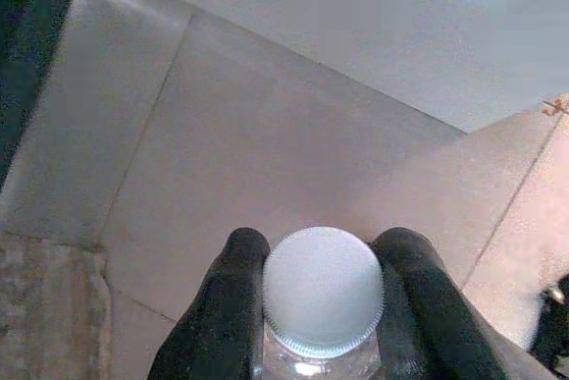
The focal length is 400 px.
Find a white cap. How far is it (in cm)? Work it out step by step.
Position in the image: (322, 281)
Edge pixels: (323, 227), (323, 357)
Span in the image = 357 - 227 = 130 px
Actual span ≈ 2.8 cm
Distance = focal length · actual span / span in the image = 400 · 2.8 / 130 = 8.6 cm
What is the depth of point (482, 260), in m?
0.625
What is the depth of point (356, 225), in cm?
64.4
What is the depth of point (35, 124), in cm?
72.0
